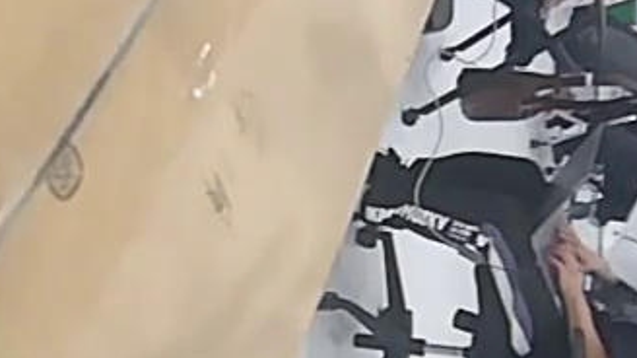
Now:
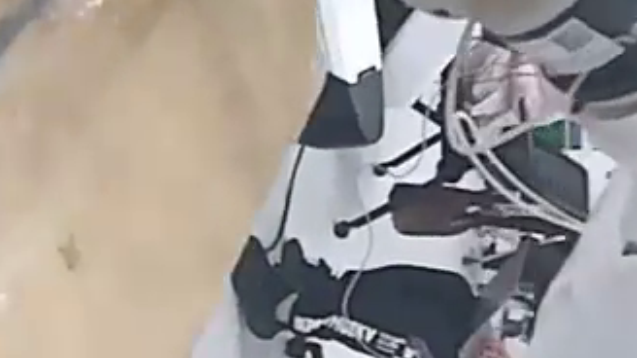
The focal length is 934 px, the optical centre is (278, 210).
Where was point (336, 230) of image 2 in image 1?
[405, 118]
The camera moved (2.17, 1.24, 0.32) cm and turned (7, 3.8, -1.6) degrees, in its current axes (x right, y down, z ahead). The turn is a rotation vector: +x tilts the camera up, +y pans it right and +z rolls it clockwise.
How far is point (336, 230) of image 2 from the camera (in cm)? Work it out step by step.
Same point in image 1: (405, 118)
Lens distortion: small
Without the rotation = (405, 118) rotated by (-7, -3.8, 1.6) degrees = (343, 235)
Shift in x = 343 − 336 = 7 px, too small to triangulate
Depth by eye ≈ 296.9 cm
